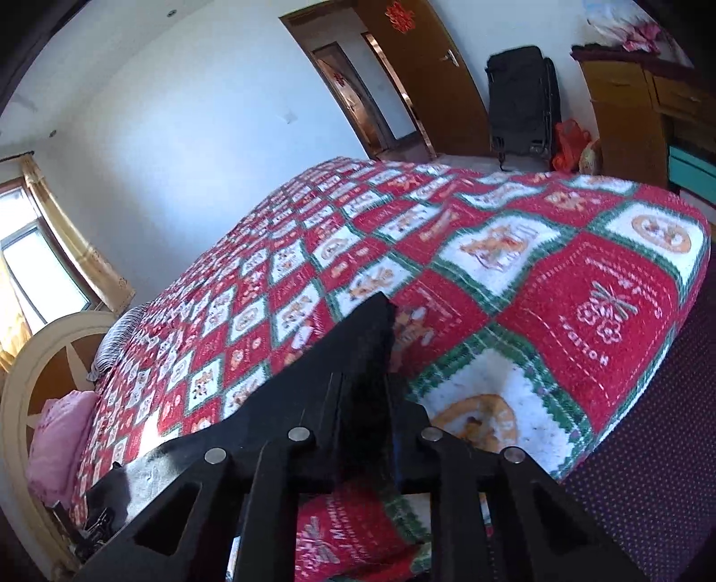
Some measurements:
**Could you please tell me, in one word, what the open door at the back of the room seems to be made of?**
Wood

**How far off is the point at <421, 317> from the point at <333, 126>? Measure in m. Reply in plain English.**
2.51 meters or so.

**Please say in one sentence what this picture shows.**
It shows a gripper's view of a bedroom, with dark fabric lying on a bed that has a colourful patterned blanket.

**How far is the point at <465, 141> from where the picture was taken? Measure in m. Reply in plain English.**
2.12 meters or so.

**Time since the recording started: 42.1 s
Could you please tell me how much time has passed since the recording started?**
42.1 s

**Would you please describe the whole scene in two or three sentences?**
The tilted view shows a bedroom with a large bed covered by a red, white and green patterned blanket, with dark fabric lying on it and the dark jaws of a gripper in the foreground. A pink pillow rests by the curved headboard on the left, near a window with yellowish curtains. At the back, a brown door stands open beside a black suitcase, with a wooden piece of furniture with drawers to the right.

